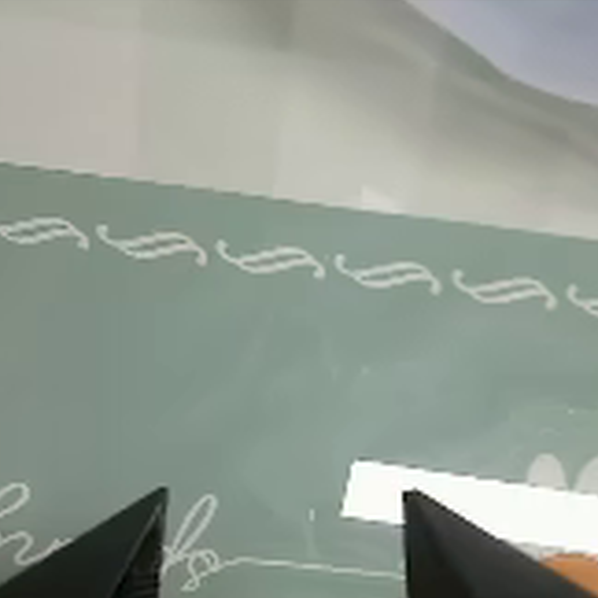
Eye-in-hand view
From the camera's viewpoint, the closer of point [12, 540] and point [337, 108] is point [337, 108].
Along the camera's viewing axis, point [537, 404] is thirty centimetres out.
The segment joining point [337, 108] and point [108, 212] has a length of eight centimetres.
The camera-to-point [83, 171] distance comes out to twenty-six centimetres.
